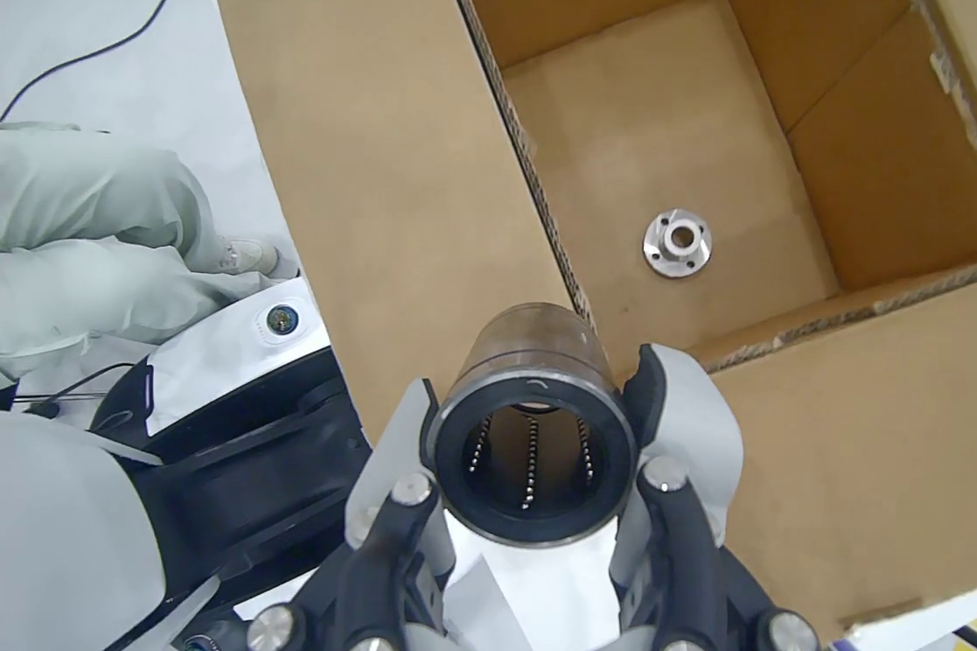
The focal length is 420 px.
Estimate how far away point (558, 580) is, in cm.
39.1
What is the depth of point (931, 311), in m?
0.193
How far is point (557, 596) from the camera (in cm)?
39.2
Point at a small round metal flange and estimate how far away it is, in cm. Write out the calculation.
Location: (678, 238)
Edges: (677, 208), (677, 277)
Size in the image = 277 - 208 = 69 px
Physical size ~ 5.9 cm
Distance from the camera = focal length * physical size / size in the image = 420 * 5.9 / 69 = 35.9 cm
